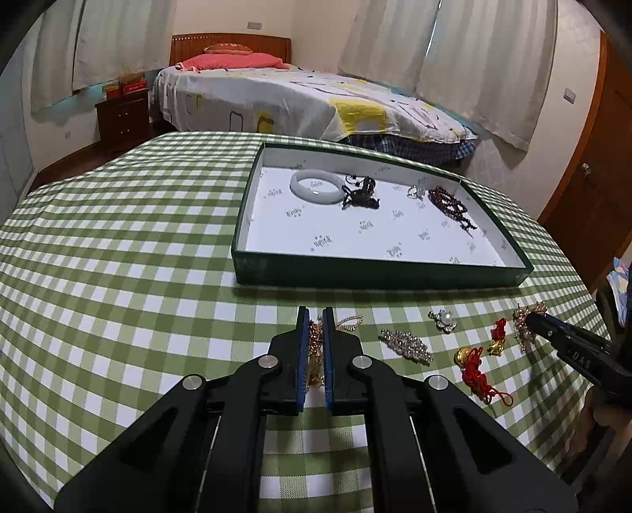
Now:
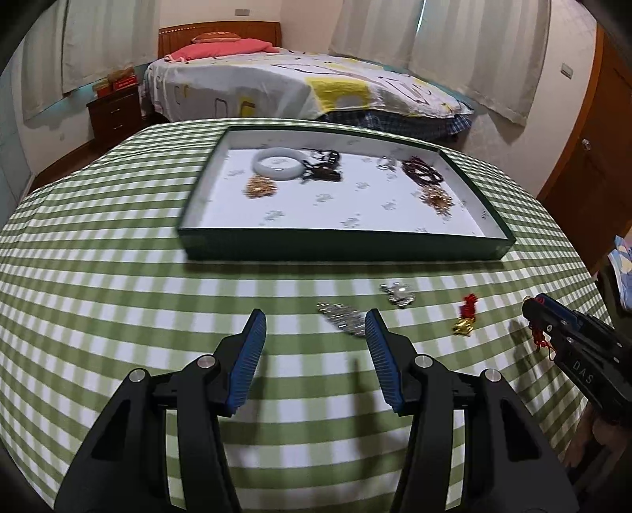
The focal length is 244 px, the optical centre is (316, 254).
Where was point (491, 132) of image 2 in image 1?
[494, 157]
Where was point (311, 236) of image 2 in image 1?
[374, 266]
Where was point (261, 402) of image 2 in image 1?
[334, 430]
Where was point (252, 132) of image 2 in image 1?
[288, 151]
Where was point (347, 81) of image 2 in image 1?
[366, 104]
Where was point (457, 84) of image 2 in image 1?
[462, 108]
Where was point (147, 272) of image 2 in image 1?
[188, 295]
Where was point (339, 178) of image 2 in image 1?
[377, 206]
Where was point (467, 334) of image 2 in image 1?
[499, 354]
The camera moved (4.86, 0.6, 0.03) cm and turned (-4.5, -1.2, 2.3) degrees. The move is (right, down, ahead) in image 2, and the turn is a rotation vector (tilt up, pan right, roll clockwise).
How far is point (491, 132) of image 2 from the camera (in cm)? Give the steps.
Match in image 1: (494, 157)
Lens distortion: too large to triangulate
Estimated depth: about 119.4 cm
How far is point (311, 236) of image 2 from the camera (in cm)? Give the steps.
Match in image 1: (374, 266)
Lens distortion: small
With the camera's turn undone = (374, 266) rotated by (4.5, 1.2, -2.3) degrees = (379, 244)
Shift in x = 379 - 311 = 68 px
Pixels from centre = 379 - 316 = 63 px
Depth = (focal length * move right - pixels from centre * move ahead) / shift = (244 * 4.86 - 63 * 0.03) / 68 = (1185.84 - 1.89) / 68 = 1183.95 / 68 = 17.4 cm
